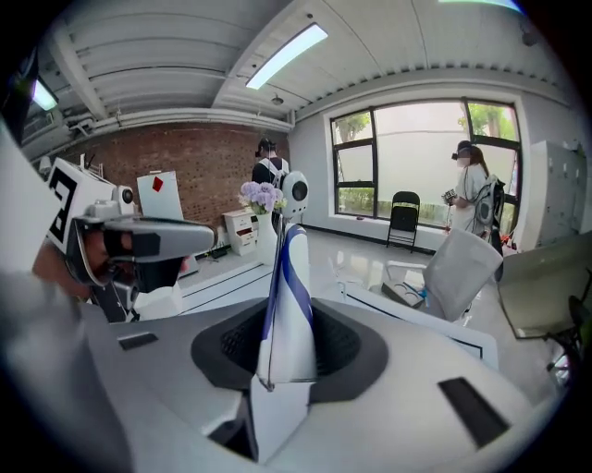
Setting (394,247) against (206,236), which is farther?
(394,247)

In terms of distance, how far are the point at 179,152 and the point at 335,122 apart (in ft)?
10.40

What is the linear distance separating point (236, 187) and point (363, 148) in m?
2.70

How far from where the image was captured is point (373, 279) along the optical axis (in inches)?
60.55

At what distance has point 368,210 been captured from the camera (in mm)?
2673

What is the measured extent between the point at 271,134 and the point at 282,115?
23.17 inches

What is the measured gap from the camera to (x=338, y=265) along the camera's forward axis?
192.4 centimetres

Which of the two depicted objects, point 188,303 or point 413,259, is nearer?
point 188,303

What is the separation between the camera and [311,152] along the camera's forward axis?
2945mm

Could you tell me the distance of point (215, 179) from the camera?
2.41 metres

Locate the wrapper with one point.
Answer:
(289, 269)

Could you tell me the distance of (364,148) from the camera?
234.1 centimetres

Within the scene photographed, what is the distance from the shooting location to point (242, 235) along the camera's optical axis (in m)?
2.42

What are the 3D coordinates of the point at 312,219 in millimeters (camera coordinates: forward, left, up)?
(3476, -521, 323)

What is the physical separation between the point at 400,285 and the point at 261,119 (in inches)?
131.38

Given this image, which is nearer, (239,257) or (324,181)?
(239,257)

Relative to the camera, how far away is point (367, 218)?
2.62 m

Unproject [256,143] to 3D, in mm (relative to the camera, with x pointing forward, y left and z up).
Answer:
(2765, 767, 1969)
